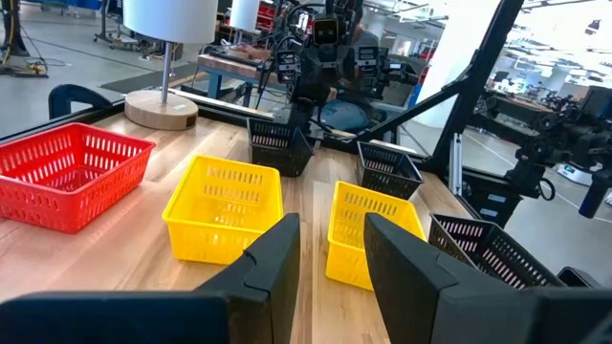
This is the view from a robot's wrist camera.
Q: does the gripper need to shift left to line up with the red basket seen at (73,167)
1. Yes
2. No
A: 1
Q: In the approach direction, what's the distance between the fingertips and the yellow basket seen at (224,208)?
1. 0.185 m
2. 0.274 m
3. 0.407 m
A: 2
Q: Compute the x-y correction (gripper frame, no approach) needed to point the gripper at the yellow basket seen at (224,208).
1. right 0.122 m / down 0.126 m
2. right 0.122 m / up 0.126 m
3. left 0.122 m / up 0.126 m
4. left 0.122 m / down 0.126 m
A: 4
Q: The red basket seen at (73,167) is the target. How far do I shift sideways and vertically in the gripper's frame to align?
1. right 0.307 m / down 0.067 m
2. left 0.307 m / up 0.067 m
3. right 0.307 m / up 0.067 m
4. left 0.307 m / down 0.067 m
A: 4
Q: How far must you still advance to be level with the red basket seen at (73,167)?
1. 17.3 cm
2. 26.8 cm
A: 2
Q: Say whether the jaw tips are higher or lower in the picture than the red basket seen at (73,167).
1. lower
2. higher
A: 1
